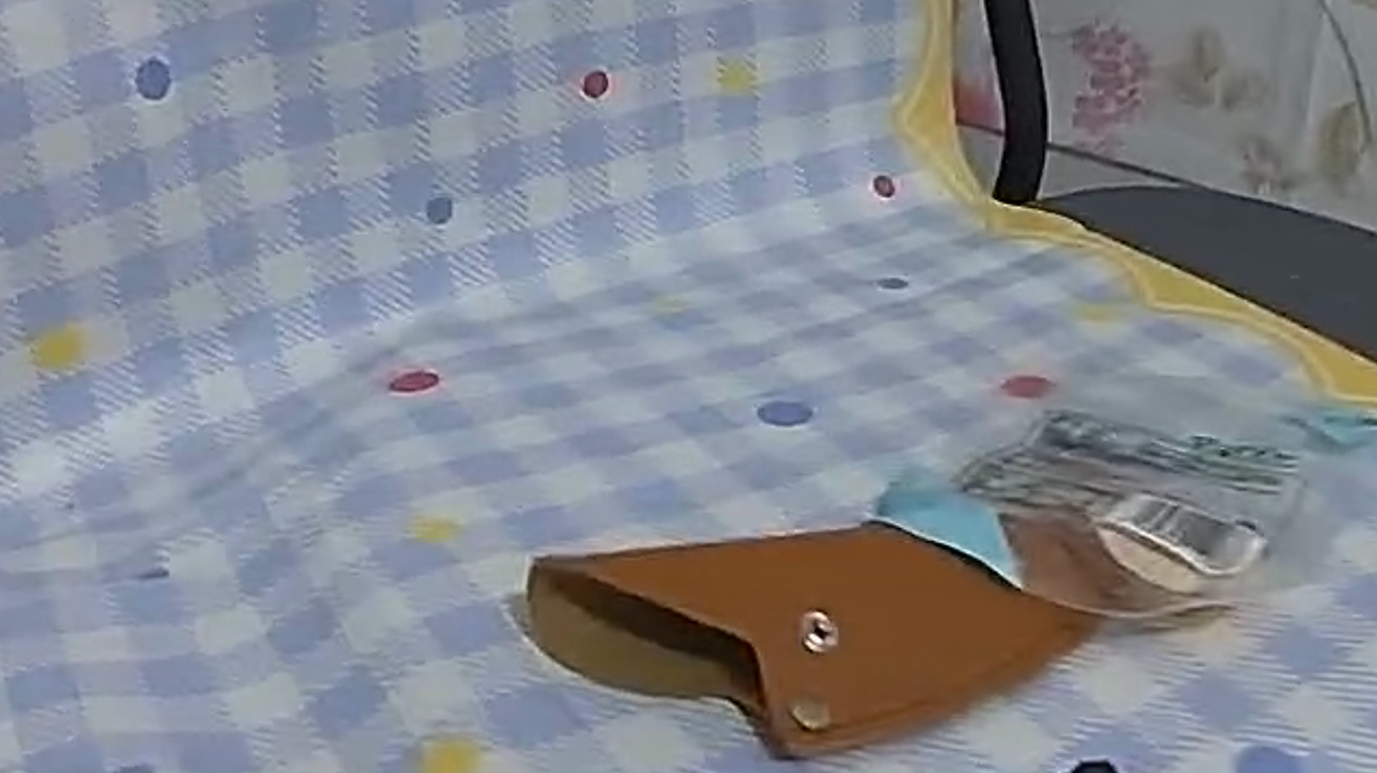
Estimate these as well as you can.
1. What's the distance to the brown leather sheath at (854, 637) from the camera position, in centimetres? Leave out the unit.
25.4
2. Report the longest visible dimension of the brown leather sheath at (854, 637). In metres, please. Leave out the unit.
0.108
